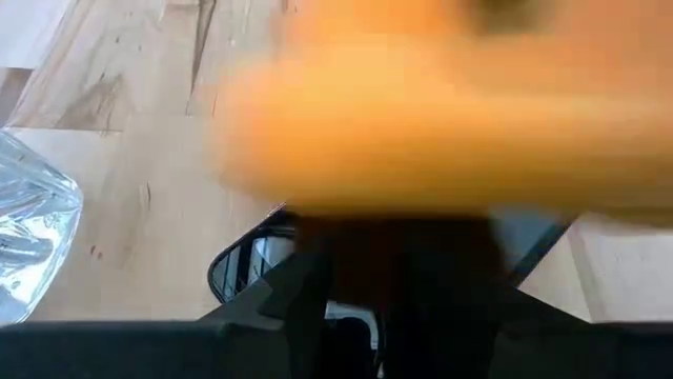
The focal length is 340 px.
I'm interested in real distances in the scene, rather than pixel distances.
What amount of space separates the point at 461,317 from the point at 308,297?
0.032 metres

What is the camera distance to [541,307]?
63mm

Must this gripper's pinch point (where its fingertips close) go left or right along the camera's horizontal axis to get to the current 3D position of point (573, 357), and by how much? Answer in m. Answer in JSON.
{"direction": "right", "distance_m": 0.019}

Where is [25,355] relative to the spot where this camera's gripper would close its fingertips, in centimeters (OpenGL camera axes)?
(-4.3, 0.2, 7.5)

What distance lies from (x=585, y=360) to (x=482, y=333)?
0.077 ft

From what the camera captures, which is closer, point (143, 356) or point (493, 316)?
point (143, 356)

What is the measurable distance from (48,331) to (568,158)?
0.128 meters

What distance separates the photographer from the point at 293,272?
78 millimetres

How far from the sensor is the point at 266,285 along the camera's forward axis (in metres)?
0.072

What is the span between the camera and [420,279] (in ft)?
0.298

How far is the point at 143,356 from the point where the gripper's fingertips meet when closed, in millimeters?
80

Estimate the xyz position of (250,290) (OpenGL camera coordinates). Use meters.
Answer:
(-0.018, -0.020, -0.070)

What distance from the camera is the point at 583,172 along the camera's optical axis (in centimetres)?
10.6

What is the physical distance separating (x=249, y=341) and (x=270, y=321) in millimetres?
17

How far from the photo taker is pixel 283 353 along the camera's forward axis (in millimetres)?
54

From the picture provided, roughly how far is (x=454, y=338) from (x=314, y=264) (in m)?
0.036

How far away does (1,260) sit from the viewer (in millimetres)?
91

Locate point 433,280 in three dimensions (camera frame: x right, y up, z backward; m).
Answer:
(0.023, -0.021, -0.082)

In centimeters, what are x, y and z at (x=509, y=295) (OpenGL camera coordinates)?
(3.4, -2.0, -6.7)

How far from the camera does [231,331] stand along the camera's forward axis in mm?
35

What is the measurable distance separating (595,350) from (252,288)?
0.187 ft

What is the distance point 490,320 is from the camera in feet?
0.197
